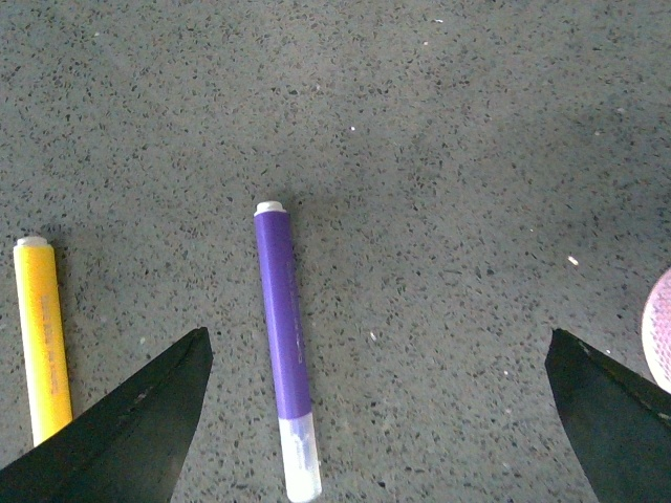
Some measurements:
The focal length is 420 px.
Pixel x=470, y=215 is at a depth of 0.199 meters.
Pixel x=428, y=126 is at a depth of 0.206 meters.
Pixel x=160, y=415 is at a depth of 0.076 meters.
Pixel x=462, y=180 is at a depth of 0.201 meters.
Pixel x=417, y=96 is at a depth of 0.208 meters.
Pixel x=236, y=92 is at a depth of 0.211 meters.
